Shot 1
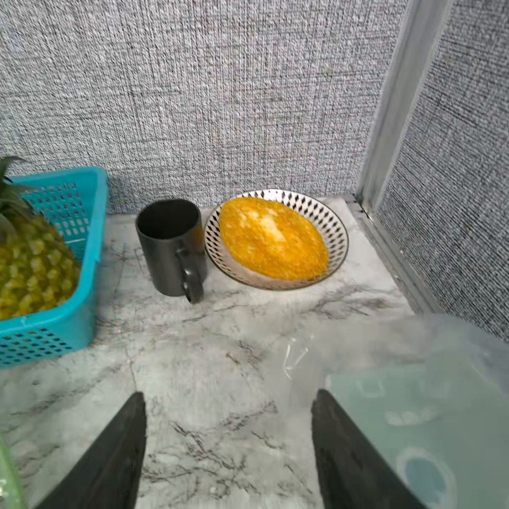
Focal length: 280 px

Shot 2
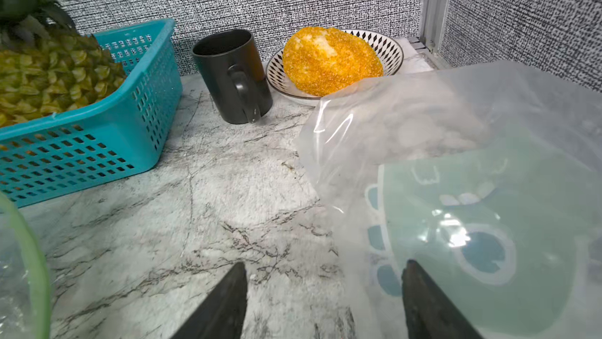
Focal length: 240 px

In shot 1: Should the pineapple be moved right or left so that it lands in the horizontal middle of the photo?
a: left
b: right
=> b
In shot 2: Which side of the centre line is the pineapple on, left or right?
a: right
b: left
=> b
